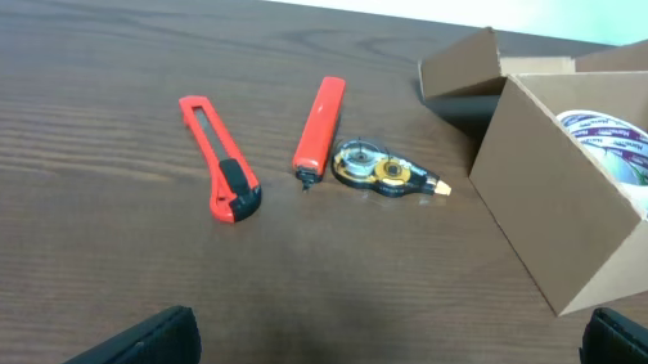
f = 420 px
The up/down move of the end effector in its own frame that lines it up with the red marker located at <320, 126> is 1.1 inches down.
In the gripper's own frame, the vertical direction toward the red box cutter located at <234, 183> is down.
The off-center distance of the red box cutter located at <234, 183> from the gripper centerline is 4.2 inches to the left.
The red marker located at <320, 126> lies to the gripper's left.
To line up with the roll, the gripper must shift right.
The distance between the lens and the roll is 12.2 inches.
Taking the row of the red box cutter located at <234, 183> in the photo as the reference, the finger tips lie below it.
